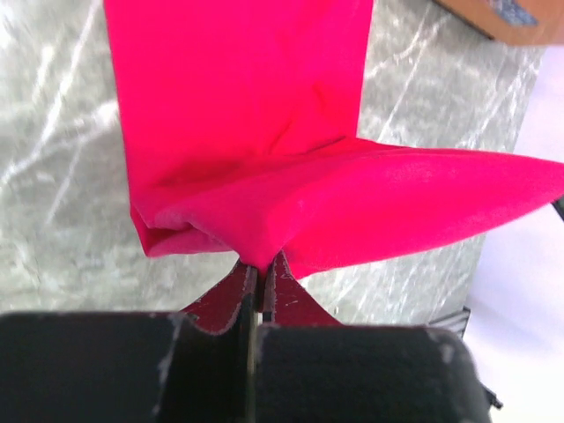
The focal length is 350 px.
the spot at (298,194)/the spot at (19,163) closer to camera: the spot at (298,194)
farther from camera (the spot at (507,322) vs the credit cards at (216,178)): credit cards not visible
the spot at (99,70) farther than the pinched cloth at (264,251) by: 3 inches
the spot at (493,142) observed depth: 23 inches
